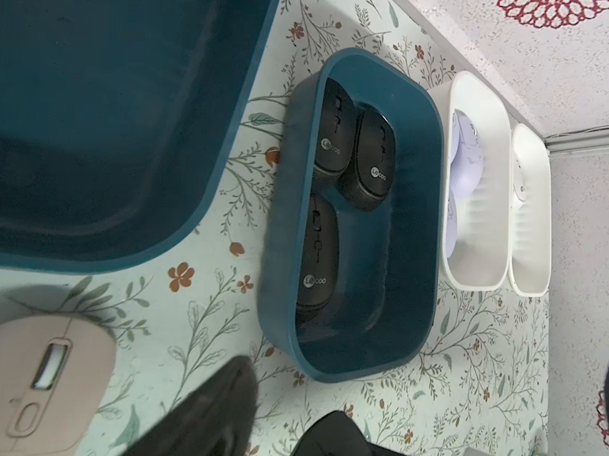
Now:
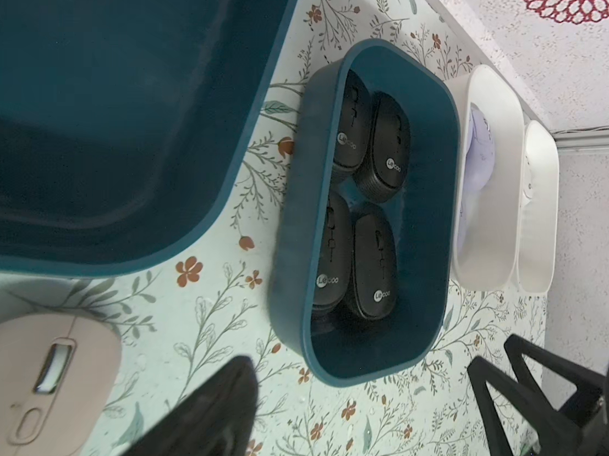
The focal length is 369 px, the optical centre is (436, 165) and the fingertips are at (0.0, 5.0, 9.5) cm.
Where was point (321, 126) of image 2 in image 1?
[302, 131]
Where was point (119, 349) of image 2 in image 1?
[114, 351]
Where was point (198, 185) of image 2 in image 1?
[185, 189]
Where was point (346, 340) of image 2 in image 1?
[336, 341]
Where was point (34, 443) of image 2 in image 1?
[32, 435]
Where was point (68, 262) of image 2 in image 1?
[62, 260]
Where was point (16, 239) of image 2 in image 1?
[16, 246]
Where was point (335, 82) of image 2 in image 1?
[315, 88]
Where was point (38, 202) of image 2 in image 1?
[36, 212]
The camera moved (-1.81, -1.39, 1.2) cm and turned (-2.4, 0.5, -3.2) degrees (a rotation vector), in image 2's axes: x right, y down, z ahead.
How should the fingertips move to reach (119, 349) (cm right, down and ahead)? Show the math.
In image 1: (114, 351)
Lens distortion: small
With the camera's turn undone = (114, 351) rotated by (2.4, -0.5, 3.2) degrees = (105, 315)
Parallax in y = 315 - 349 = -34 px
Pixels from centre = 315 - 165 = 150 px
Depth = (focal length · move down - pixels from centre · move ahead) / parallax = (369 · (-1.39) - 150 · 1.2) / (-34) = (-512.91 - 180) / (-34) = -692.91 / (-34) = 20.4 cm
Right of the camera ≈ -17.5 cm
Down from the camera ≈ 9.6 cm
Offset = (right, down, depth) - fingertips = (-17.5, 9.6, 20.4) - (0.0, 5.0, 9.5) = (-17.5, 4.6, 10.9) cm
If I closed now, would that point be between the fingertips? no
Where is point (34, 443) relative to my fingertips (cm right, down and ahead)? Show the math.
In image 1: (32, 435)
Lens distortion: small
With the camera's turn undone = (32, 435) rotated by (2.4, -0.5, 3.2) degrees = (22, 392)
Parallax in y = 392 - 443 = -51 px
Pixels from centre = 392 - 165 = 227 px
Depth = (focal length · move down - pixels from centre · move ahead) / parallax = (369 · (-1.39) - 227 · 1.2) / (-51) = (-512.91 - 272.4) / (-51) = -785.31 / (-51) = 15.4 cm
Right of the camera ≈ -16.9 cm
Down from the camera ≈ 11.0 cm
Offset = (right, down, depth) - fingertips = (-16.9, 11.0, 15.4) - (0.0, 5.0, 9.5) = (-16.9, 6.0, 5.9) cm
If I closed now, would that point be between the fingertips? no
